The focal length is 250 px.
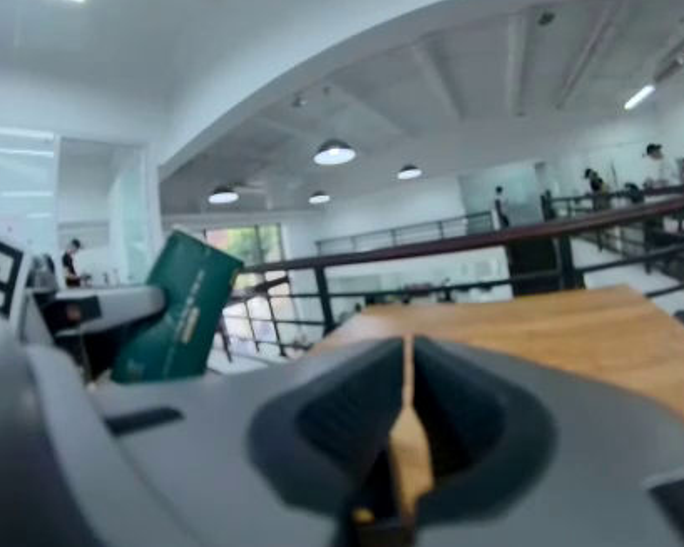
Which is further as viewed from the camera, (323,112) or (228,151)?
(228,151)

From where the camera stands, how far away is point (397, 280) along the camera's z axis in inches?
263.24

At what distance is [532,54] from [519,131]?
2.301m

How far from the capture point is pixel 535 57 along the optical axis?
7.523 feet

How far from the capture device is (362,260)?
1339 mm

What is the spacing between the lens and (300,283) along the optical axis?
24.968ft

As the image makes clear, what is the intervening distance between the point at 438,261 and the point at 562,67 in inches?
199.96

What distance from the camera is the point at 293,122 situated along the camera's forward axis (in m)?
4.492

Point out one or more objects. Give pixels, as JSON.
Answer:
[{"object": "packet", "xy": [176, 311]}]

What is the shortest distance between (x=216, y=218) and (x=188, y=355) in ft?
20.257

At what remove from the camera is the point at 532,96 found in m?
3.420

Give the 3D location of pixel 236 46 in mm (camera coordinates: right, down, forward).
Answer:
(-952, -1690, 1495)

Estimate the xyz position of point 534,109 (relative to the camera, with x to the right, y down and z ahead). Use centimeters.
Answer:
(435.1, -370.7, 389.3)

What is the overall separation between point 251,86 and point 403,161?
523.3 cm

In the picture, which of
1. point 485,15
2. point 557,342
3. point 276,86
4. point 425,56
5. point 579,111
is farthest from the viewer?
point 579,111

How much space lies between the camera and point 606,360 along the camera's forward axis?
1.098 ft

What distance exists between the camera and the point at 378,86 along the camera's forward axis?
11.518ft

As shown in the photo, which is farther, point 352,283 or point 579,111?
point 352,283
